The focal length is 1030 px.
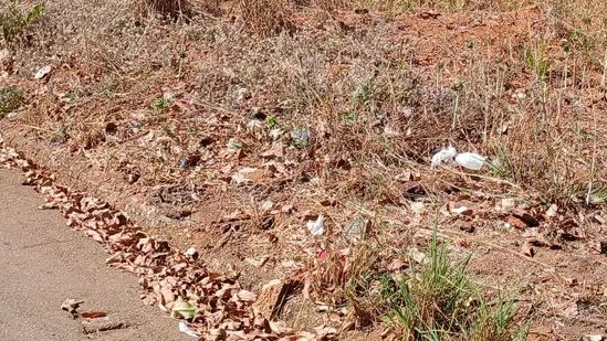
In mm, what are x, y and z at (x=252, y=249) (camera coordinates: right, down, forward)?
(-202, 325, 4363)

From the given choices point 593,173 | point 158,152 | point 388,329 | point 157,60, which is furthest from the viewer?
point 157,60

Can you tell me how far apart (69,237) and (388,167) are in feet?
4.69

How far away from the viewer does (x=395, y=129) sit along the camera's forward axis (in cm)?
506

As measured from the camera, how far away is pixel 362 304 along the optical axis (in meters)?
3.74

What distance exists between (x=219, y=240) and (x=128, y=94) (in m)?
1.66

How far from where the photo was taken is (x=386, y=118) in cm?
514

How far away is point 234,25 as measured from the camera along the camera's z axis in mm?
6657

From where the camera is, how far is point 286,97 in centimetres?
553

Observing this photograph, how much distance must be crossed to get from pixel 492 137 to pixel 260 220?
1.19 m

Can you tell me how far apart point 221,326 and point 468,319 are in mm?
946

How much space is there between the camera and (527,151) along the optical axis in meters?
4.61

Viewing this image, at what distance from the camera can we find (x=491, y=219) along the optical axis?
171 inches

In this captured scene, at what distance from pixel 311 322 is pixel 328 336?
133mm

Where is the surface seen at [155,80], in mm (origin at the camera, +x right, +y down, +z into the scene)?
(-829, -520, 6000)

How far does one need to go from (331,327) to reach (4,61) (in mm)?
3669

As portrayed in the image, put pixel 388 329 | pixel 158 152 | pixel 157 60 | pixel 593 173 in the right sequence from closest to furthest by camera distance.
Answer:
pixel 388 329 → pixel 593 173 → pixel 158 152 → pixel 157 60

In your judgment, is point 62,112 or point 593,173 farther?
point 62,112

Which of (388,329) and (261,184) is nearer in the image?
(388,329)

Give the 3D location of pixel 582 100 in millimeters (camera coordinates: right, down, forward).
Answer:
(1510, -372, 5448)

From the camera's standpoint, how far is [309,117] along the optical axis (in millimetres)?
5216

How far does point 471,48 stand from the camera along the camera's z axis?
243 inches

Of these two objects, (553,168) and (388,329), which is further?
(553,168)
